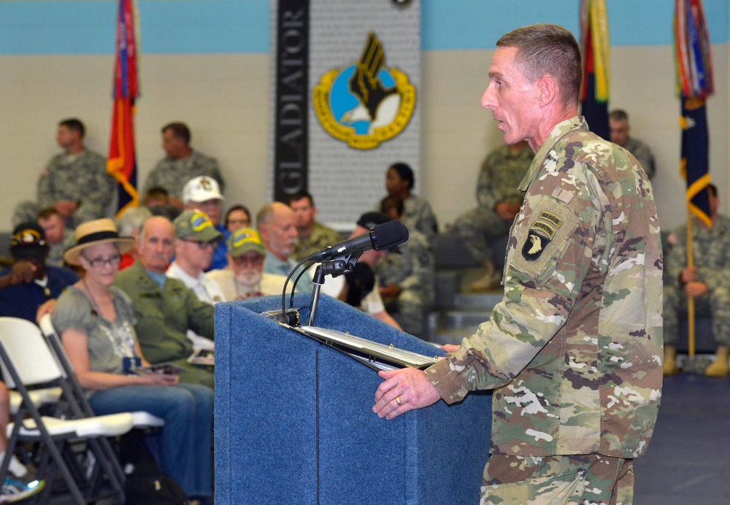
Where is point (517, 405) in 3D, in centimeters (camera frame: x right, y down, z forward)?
(28, 28, 324)

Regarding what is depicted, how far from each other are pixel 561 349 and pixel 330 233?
1002 centimetres

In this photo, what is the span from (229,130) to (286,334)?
15185 millimetres

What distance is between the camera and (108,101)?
18601 millimetres

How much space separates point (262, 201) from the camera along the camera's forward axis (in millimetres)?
18068

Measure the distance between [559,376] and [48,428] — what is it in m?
3.84

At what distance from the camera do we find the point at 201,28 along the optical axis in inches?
722

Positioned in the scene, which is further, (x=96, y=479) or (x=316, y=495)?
(x=96, y=479)

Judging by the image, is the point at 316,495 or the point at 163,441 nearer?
the point at 316,495

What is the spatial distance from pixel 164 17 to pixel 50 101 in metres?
1.57

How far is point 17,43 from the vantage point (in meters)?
18.9

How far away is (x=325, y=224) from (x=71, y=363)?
33.9 ft

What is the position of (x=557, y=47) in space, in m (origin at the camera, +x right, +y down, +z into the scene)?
(0.36, -0.38, 3.25)

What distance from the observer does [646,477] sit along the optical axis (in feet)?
26.4

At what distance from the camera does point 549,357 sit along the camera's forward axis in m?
3.17

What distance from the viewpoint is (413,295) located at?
13.4 metres

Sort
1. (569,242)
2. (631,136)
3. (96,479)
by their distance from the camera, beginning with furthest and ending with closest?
(631,136) → (96,479) → (569,242)

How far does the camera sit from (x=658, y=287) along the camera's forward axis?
328cm

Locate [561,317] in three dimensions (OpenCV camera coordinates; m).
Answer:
(0.34, 0.11, 3.01)

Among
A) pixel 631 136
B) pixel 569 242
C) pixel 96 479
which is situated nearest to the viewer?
pixel 569 242

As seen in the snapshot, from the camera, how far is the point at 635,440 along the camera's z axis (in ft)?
10.3

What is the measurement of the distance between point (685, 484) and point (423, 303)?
5913mm

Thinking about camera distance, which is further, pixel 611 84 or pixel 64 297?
pixel 611 84
